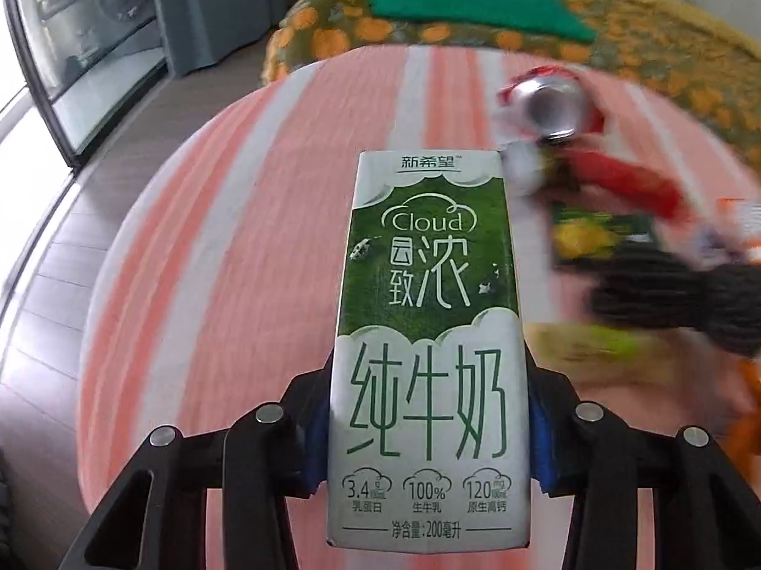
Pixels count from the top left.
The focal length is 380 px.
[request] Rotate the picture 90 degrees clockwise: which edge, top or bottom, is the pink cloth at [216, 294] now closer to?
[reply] top
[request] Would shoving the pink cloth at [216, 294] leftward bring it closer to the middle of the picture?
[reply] no
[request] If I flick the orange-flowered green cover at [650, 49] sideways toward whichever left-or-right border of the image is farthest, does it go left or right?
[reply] left
